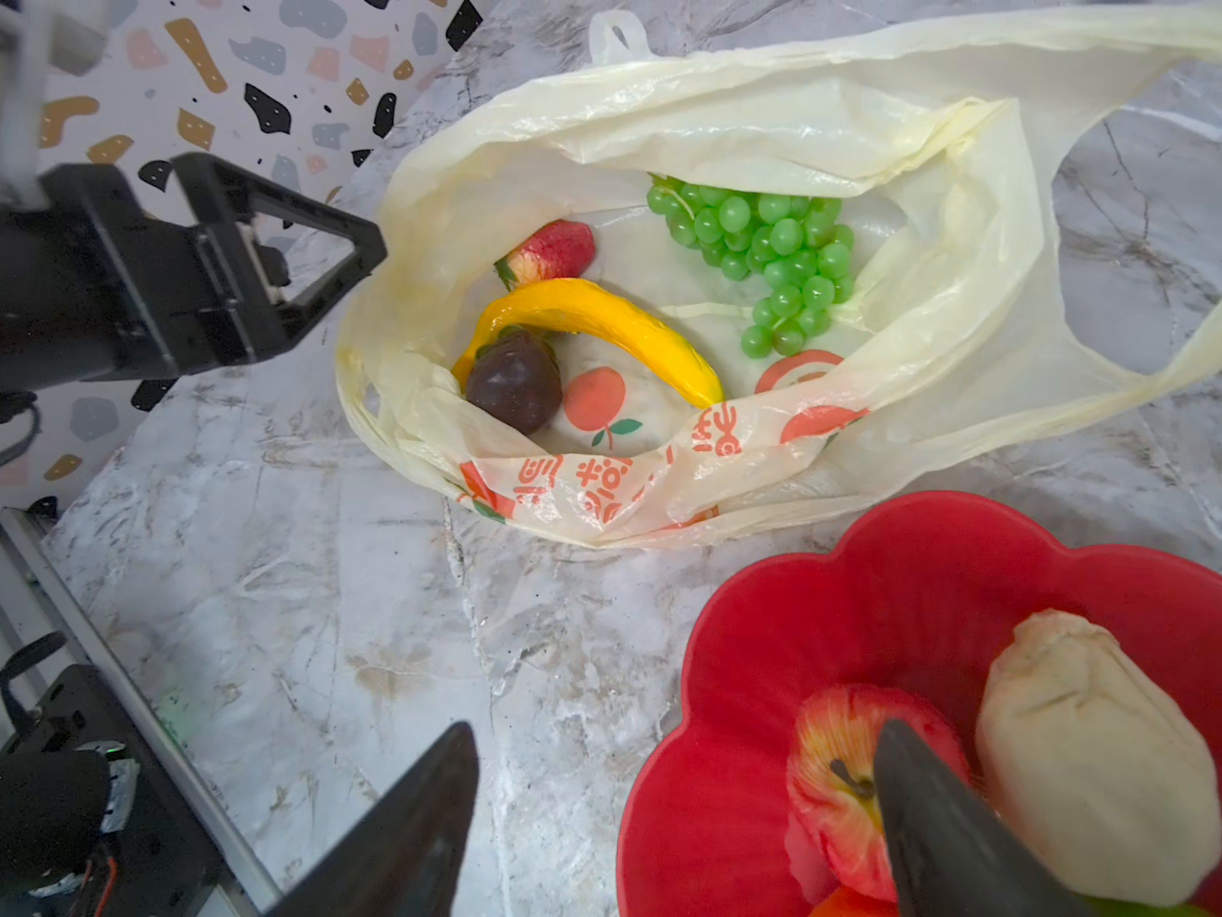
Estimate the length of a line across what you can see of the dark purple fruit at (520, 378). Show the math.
True span: about 5.5 cm
Edges: (478, 353), (560, 402)
Span in the image = sqrt((560 - 478)^2 + (402 - 353)^2) = 96 px
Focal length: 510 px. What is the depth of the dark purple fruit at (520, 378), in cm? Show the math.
Distance = focal length * true span / span in the image = 510 * 5.5 / 96 = 29.2 cm
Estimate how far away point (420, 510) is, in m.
0.341
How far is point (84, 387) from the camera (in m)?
0.463
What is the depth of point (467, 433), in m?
0.280
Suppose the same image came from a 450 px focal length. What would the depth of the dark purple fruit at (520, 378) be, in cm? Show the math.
Distance = focal length * true span / span in the image = 450 * 5.5 / 96 = 25.8 cm
